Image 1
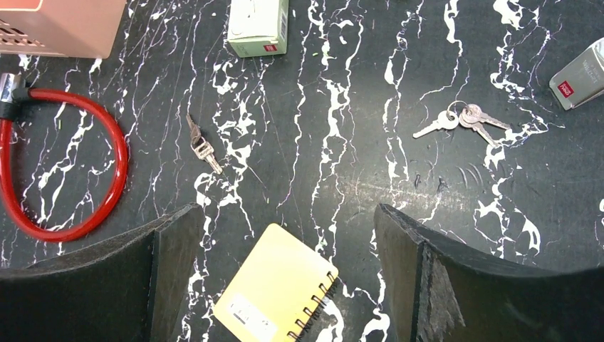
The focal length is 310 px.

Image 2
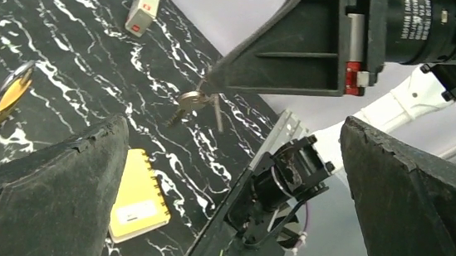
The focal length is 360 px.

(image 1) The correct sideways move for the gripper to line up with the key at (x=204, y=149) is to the left.
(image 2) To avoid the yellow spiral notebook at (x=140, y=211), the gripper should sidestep right.
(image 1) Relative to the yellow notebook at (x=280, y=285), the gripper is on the right.
